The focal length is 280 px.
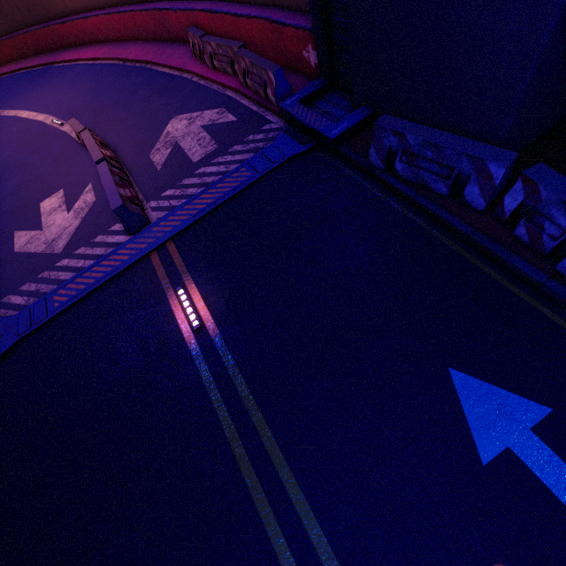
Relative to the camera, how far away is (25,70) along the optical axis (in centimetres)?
1980

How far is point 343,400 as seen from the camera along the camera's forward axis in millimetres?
4312

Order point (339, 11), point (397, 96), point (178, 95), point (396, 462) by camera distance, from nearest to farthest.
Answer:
point (396, 462) → point (397, 96) → point (339, 11) → point (178, 95)

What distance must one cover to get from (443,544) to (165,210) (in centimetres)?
843

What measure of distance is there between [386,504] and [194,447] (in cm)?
293

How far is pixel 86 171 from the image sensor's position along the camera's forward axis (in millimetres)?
10141

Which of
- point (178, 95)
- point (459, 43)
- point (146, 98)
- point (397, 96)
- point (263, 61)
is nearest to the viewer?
point (459, 43)

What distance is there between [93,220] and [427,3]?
366 inches

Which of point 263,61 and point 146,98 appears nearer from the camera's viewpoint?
point 263,61

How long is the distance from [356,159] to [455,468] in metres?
5.91

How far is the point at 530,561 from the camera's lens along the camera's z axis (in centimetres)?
306

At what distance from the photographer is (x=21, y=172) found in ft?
38.2

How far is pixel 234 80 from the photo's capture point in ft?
33.1

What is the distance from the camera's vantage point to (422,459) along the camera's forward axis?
12.2ft

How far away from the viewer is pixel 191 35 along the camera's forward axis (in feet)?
37.2

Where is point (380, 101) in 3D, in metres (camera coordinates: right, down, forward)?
(2.23, -4.14, 6.45)

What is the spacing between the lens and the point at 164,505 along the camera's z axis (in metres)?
4.29

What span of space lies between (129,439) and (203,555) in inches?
85.3

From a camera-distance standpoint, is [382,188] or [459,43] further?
[382,188]

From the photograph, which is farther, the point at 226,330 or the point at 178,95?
the point at 178,95

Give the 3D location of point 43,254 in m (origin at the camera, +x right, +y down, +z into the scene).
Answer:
(-7.07, -0.85, 8.37)

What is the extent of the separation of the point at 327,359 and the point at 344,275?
160cm

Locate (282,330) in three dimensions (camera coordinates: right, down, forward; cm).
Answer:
(-1, 86, 513)
